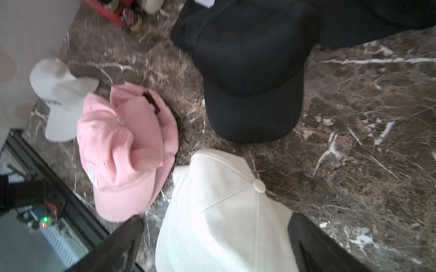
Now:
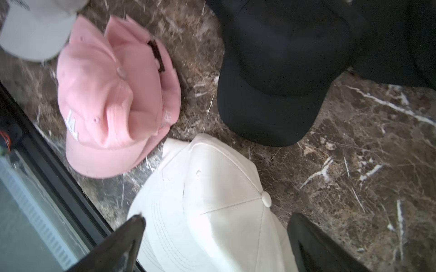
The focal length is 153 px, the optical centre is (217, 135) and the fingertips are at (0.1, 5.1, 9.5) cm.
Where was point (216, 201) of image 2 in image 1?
[208, 200]
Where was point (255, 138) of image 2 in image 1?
[250, 139]
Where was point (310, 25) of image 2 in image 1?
[254, 27]
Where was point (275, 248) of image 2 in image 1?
[275, 230]
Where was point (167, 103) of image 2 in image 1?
[166, 135]
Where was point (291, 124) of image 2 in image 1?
[280, 114]
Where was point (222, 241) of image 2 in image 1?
[219, 235]
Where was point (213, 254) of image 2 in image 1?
[214, 250]
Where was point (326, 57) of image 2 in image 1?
[279, 44]
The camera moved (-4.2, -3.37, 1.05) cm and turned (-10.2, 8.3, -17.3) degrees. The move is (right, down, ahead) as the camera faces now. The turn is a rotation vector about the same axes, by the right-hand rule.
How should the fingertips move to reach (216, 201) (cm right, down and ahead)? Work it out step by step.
In image 1: (208, 200)
Lens distortion: small
Without the rotation = (208, 200) rotated by (10.2, -8.3, 17.3) degrees = (172, 163)
Disparity in x = 172 - 216 = -44 px
Pixels from centre = 172 - 217 = -45 px
Depth = (focal length × move right - pixels from centre × move ahead) / disparity = (153 × (-4.2) - (-45) × 1.05) / (-44) = (-642.6 - (-47.25)) / (-44) = -595.35 / (-44) = 13.5 cm
Right of the camera ≈ -0.1 cm
Down from the camera ≈ 5.5 cm
Offset = (right, down, depth) - fingertips = (-0.1, 5.5, 13.5) - (0.1, 5.1, 9.5) = (-0.2, 0.4, 4.0) cm
Between the fingers? no
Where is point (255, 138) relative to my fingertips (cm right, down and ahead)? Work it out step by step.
In image 1: (250, 139)
Lens distortion: small
Without the rotation = (250, 139) rotated by (10.2, -8.3, 17.3) degrees = (229, 118)
Disparity in x = 229 - 255 = -26 px
Pixels from centre = 229 - 217 = 12 px
Depth = (focal length × move right - pixels from centre × move ahead) / disparity = (153 × (-4.2) - 12 × 1.05) / (-26) = (-642.6 - 12.6) / (-26) = -655.2 / (-26) = 25.2 cm
Right of the camera = (x - centre x) × depth / focal length = (255 - 217) × 25.2 / 153 = 6.3 cm
Down from the camera = (y - centre y) × depth / focal length = (138 - 135) × 25.2 / 153 = 0.5 cm
Offset = (right, down, depth) - fingertips = (6.3, 0.5, 25.2) - (0.1, 5.1, 9.5) = (6.2, -4.6, 15.7) cm
Between the fingers? no
